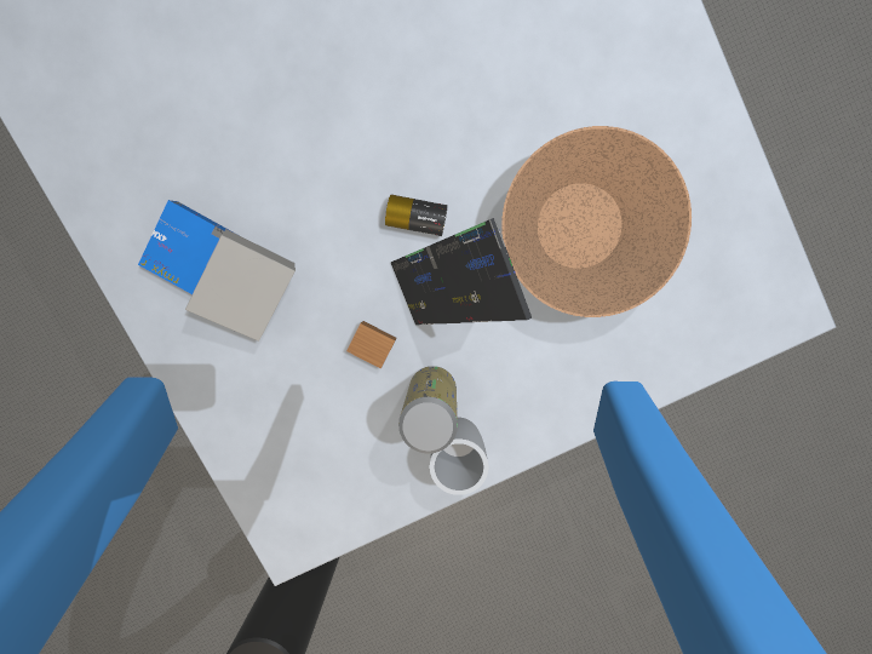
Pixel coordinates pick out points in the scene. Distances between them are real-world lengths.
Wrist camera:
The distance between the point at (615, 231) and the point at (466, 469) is 30 centimetres.
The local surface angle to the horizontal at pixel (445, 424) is 0 deg.
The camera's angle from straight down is 9 deg.
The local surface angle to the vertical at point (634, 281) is 31 deg.
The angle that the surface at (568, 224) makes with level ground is 0 deg.
